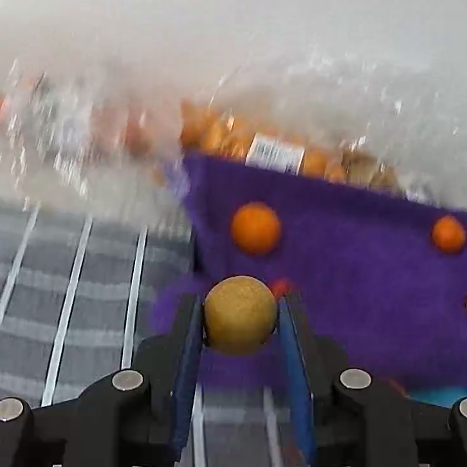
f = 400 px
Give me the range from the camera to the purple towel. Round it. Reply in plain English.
Estimated at 0.34 meters.
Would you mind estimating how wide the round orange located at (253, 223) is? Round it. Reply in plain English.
Maybe 0.04 meters.
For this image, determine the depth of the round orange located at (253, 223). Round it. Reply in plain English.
Close to 0.30 meters.
